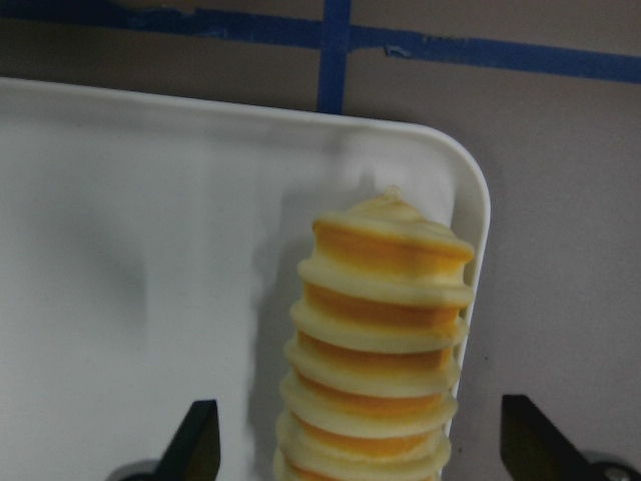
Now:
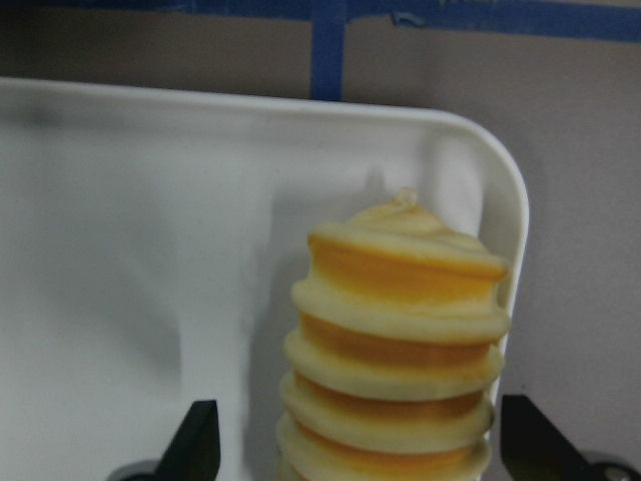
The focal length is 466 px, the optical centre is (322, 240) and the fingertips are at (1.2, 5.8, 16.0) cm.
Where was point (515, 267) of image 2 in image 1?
[479, 254]
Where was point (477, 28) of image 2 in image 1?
[452, 61]
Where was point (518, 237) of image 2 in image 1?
[481, 230]
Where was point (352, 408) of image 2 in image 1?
[346, 360]
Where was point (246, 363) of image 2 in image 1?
[254, 333]
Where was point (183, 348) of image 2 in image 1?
[200, 319]
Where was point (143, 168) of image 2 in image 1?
[175, 165]
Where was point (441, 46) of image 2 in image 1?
[423, 74]
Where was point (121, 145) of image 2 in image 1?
[156, 146]
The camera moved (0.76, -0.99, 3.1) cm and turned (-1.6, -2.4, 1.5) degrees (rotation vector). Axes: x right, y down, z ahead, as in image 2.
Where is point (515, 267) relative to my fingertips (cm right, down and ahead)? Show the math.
Match in image 1: (479, 254)
Lens distortion: small
Corrected for the turn = (479, 254) rotated by (1.6, 2.4, -1.5) degrees = (501, 237)
Disparity in y = 237 - 267 = -30 px
Pixels from centre = 237 - 240 = -3 px
Depth = (focal length · move down - pixels from centre · move ahead) / disparity = (466 · (-0.99) - (-3) · 3.1) / (-30) = (-461.34 - (-9.3)) / (-30) = -452.04 / (-30) = 15.1 cm
Right of the camera = (x - centre x) · depth / focal length = (515 - 322) · 15.1 / 466 = 6.3 cm
Down from the camera = (y - centre y) · depth / focal length = (267 - 240) · 15.1 / 466 = 0.9 cm
Offset = (right, down, depth) - fingertips = (6.3, 0.9, 15.1) - (1.2, 5.8, 16.0) = (5.1, -4.9, -0.9) cm
Between the fingers? no
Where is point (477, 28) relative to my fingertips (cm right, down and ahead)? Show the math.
Match in image 1: (452, 61)
Lens distortion: small
Corrected for the turn = (452, 61) rotated by (1.6, 2.4, -1.5) degrees = (470, 40)
Disparity in y = 40 - 28 = 12 px
Pixels from centre = 40 - 240 = -200 px
Depth = (focal length · move down - pixels from centre · move ahead) / disparity = (466 · (-0.99) - (-200) · 3.1) / 12 = (-461.34 - (-620)) / 12 = 158.66 / 12 = 13.2 cm
Right of the camera = (x - centre x) · depth / focal length = (477 - 322) · 13.2 / 466 = 4.4 cm
Down from the camera = (y - centre y) · depth / focal length = (28 - 240) · 13.2 / 466 = -6.0 cm
Offset = (right, down, depth) - fingertips = (4.4, -6.0, 13.2) - (1.2, 5.8, 16.0) = (3.2, -11.8, -2.8) cm
Between the fingers? no
